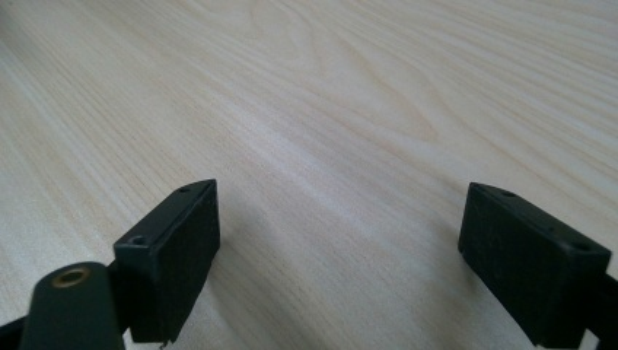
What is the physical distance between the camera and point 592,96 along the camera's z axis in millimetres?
135

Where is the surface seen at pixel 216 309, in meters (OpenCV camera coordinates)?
(-0.028, 0.041, 0.095)

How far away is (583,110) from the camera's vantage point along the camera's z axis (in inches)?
5.19

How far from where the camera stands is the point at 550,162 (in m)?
0.120

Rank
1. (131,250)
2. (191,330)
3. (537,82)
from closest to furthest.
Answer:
(131,250)
(191,330)
(537,82)

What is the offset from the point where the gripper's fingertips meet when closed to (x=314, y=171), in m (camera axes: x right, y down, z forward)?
(-0.007, -0.008, 0.005)

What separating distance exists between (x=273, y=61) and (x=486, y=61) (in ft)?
0.321

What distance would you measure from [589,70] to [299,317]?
165 mm

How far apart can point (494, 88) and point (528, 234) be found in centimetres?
9.3

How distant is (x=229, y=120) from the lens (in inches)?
5.07

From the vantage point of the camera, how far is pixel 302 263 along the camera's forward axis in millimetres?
101

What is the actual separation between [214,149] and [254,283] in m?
0.053

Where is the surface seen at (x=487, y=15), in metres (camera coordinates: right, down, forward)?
(0.091, -0.081, 0.160)

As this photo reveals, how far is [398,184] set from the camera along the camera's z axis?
115mm

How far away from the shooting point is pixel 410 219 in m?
0.109

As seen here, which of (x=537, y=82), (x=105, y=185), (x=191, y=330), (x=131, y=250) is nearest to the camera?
(x=131, y=250)

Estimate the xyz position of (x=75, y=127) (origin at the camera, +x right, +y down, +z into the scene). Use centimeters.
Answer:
(-9.4, -1.9, 12.7)

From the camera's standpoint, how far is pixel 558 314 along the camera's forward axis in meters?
0.062

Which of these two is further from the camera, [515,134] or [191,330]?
[515,134]

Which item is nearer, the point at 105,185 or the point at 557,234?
the point at 557,234

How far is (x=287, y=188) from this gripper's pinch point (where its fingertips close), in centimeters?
1.6

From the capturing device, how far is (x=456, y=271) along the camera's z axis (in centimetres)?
10.0

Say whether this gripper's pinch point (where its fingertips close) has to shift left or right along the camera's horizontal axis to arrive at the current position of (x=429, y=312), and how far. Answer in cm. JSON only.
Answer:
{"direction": "right", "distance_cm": 2.7}

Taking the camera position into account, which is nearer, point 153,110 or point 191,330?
point 191,330

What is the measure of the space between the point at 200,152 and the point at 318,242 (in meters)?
0.057

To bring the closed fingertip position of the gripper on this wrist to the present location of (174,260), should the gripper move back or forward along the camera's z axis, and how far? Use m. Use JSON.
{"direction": "back", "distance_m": 0.048}
